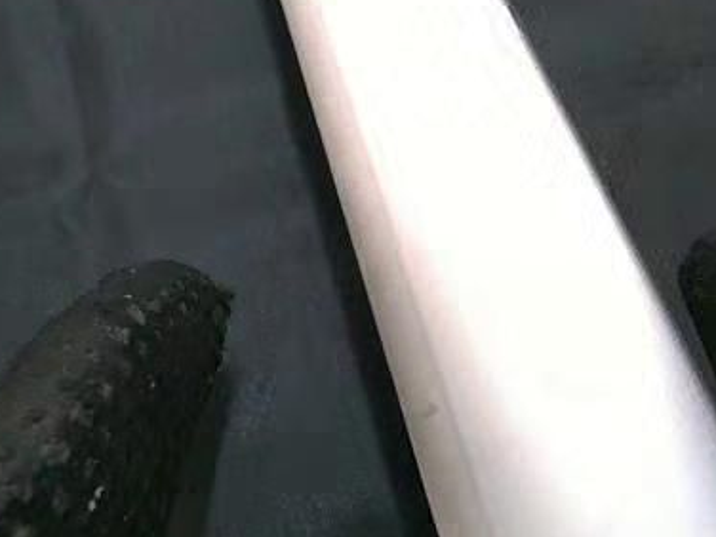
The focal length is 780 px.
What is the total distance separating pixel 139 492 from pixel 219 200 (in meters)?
0.071

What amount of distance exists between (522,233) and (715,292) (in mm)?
24

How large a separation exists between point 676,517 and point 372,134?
62mm

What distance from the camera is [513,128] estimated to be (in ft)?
0.338

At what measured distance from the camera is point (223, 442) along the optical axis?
115 mm

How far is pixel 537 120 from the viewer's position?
0.343 ft

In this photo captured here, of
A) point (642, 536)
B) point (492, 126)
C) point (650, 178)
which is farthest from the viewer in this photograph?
point (650, 178)

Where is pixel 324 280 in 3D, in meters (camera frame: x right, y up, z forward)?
(-0.005, -0.002, 0.129)

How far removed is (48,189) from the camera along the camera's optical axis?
14.1 centimetres

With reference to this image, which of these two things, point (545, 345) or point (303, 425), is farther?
point (303, 425)

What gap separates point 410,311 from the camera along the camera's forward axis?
98 mm

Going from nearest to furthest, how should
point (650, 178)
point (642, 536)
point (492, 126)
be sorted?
point (642, 536) → point (492, 126) → point (650, 178)

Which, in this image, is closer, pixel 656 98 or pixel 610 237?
pixel 610 237

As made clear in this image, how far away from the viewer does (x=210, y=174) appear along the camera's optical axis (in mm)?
139

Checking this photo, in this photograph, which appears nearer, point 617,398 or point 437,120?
point 617,398

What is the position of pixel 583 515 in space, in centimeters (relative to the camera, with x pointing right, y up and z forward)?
(2.4, -2.6, 8.2)

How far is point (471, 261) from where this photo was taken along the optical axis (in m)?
0.097

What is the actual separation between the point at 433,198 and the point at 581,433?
0.035 metres

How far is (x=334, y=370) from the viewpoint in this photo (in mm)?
120

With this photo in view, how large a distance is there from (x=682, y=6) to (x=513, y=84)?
5.8 centimetres

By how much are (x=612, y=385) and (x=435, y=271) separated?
26mm

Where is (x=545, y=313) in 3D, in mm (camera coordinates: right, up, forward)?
(22, -5, 91)

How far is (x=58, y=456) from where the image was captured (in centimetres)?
6.3
